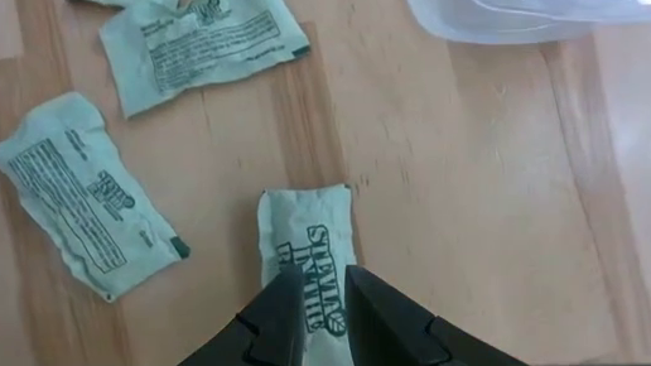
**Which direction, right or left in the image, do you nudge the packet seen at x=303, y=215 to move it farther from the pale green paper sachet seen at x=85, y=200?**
right

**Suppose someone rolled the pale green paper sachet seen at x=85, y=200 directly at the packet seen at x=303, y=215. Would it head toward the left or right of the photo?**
right

